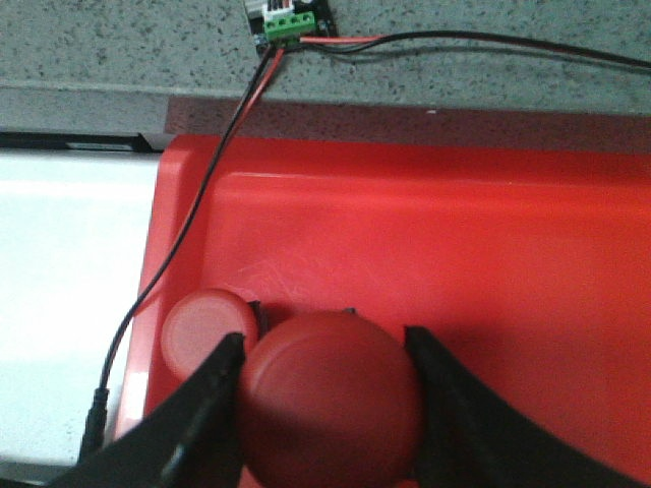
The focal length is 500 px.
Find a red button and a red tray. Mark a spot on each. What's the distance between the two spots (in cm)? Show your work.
Red button: at (332, 406), depth ≈ 8.9 cm
Red tray: at (488, 245), depth ≈ 28.2 cm
Offset across the image ≈ 9.5 cm
Depth offset = 28.2 - 8.9 = 19.3 cm
Distance = √(offset across the image² + depth offset²) = √(9.5² + 19.3²) = 21.5 cm
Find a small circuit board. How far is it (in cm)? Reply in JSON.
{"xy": [290, 18], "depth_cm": 20.4}
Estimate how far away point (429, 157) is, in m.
0.28
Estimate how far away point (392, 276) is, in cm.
27.9
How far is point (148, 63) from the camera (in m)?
0.22
